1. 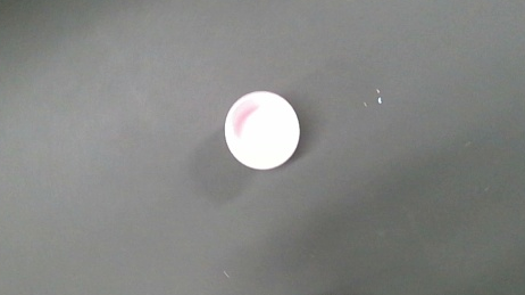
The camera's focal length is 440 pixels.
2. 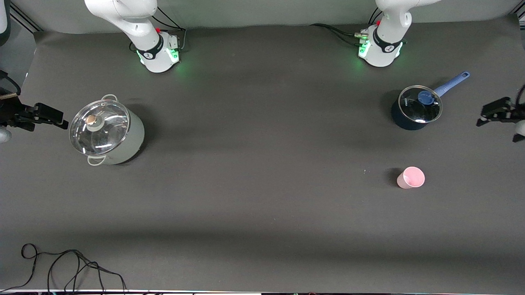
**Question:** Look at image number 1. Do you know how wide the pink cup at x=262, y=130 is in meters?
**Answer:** 0.077 meters

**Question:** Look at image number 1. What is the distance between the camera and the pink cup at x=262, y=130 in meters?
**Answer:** 0.494 meters

